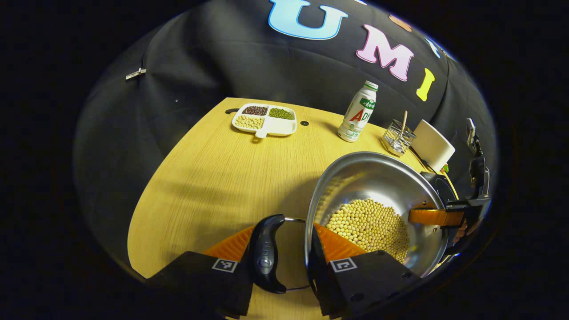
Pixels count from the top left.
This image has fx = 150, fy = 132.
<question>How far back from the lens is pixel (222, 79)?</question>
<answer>0.411 m</answer>
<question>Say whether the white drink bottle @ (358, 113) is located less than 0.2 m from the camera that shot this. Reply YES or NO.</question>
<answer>NO</answer>
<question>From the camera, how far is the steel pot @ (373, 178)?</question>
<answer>0.217 m</answer>
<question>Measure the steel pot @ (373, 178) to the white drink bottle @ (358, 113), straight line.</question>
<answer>0.202 m</answer>
